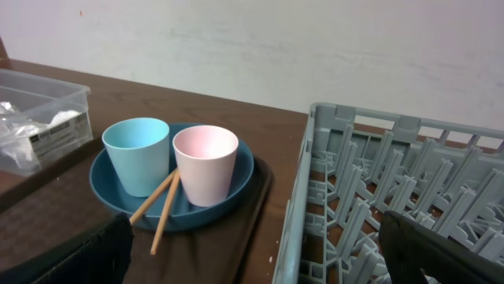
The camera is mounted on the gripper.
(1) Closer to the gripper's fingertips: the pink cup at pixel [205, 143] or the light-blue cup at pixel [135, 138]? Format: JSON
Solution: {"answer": "pink cup"}
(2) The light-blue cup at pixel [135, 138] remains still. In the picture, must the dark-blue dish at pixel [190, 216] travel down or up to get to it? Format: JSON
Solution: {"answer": "up"}
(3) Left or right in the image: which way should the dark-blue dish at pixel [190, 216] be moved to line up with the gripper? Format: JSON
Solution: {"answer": "right"}
